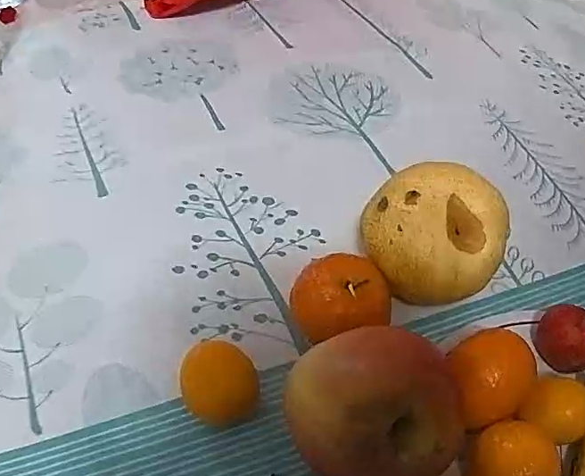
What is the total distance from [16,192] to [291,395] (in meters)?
0.22

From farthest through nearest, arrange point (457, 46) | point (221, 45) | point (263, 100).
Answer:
point (457, 46), point (221, 45), point (263, 100)

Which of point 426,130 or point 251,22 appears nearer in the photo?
point 426,130

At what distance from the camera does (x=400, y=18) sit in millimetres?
462

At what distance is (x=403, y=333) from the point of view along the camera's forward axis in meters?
0.19

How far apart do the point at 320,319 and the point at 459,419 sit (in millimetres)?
73

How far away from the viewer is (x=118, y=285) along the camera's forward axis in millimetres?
266

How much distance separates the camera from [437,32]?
0.45 metres

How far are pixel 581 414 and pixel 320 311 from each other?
0.13 meters

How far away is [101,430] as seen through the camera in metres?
0.22

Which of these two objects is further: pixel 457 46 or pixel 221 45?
pixel 457 46

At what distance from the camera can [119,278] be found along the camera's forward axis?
269mm

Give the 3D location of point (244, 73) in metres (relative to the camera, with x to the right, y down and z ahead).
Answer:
(-0.032, -0.120, 0.385)

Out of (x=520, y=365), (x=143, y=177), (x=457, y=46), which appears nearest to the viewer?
(x=520, y=365)

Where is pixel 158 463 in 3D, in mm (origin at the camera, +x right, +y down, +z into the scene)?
(-57, 93, 212)

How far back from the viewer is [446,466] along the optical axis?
0.18m

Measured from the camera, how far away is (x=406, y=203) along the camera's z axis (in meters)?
0.24

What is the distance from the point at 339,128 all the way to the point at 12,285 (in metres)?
0.22

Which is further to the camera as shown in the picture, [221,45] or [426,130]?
[221,45]

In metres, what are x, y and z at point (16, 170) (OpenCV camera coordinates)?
(-0.171, -0.050, 0.316)

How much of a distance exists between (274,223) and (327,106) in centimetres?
11.3

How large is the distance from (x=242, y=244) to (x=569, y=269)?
19.1 centimetres

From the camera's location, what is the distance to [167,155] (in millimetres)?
326
